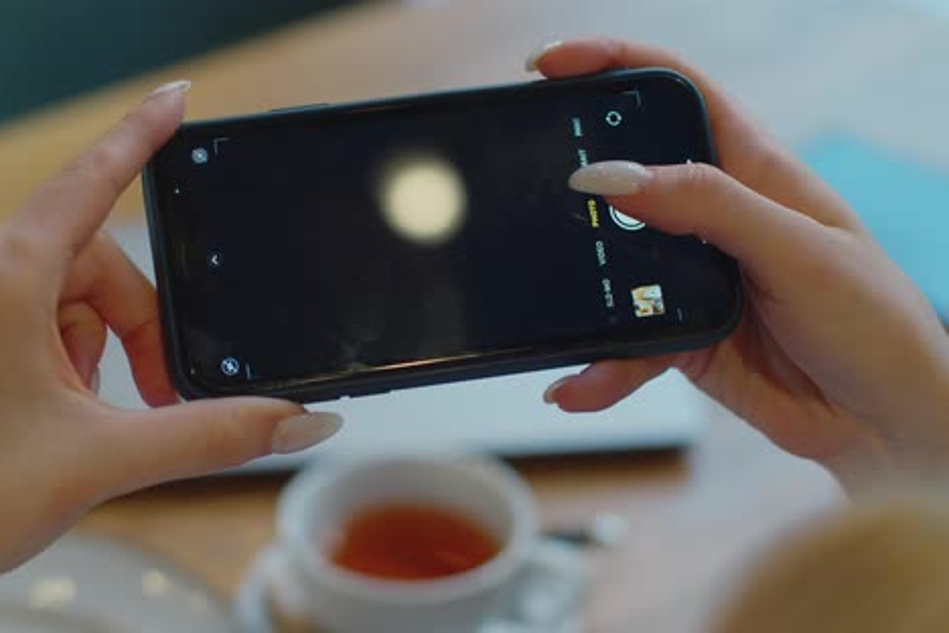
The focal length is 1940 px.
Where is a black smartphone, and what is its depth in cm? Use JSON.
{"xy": [424, 240], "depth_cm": 50.5}
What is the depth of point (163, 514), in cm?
62.2
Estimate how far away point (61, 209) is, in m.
0.461
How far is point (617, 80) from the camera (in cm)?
50.6
